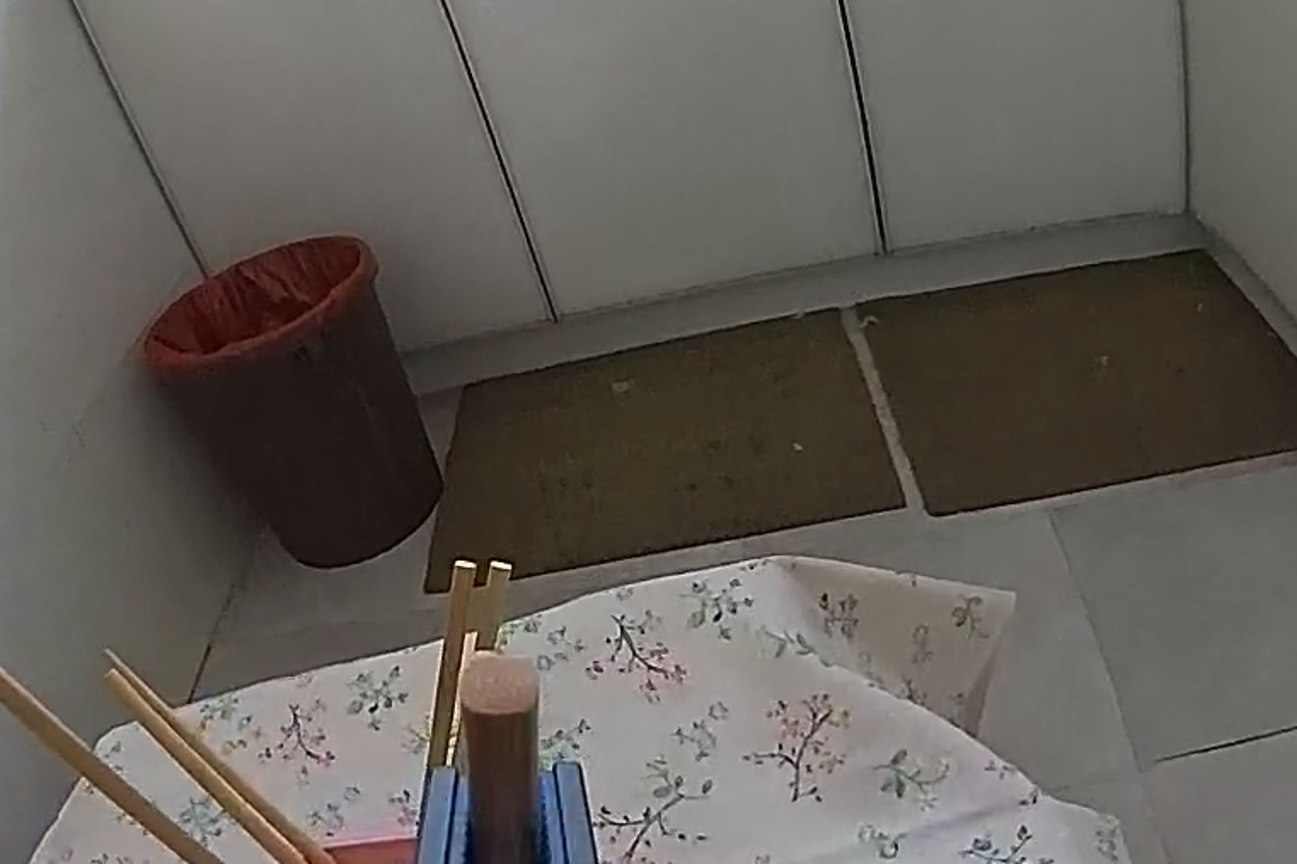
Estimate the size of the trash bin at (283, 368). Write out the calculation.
Real size ~ 37.3 cm
Opposite edges: (238, 264), (381, 551)
Size in the image = sqrt((381 - 238)**2 + (551 - 264)**2) = 321 px
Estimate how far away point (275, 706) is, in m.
0.631
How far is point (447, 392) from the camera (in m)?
1.368
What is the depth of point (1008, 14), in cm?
92.6
